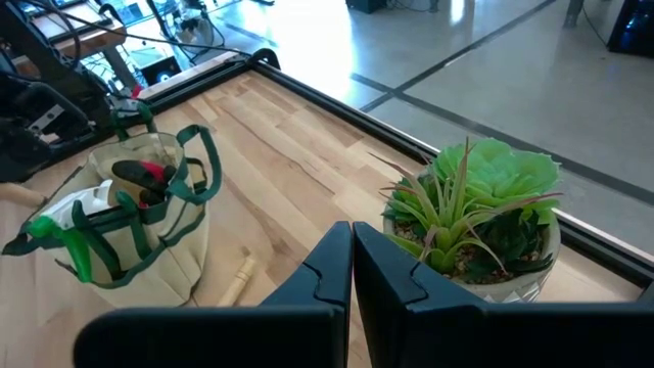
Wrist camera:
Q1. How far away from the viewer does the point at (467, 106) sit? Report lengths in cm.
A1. about 193.7 centimetres

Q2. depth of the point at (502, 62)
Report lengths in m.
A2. about 2.211 metres

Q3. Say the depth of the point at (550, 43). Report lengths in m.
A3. about 2.276 metres

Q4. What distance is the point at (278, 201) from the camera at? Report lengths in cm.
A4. about 49.7 centimetres

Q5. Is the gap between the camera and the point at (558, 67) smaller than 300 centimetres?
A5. yes

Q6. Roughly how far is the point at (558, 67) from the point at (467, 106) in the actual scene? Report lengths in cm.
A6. about 69.1 centimetres

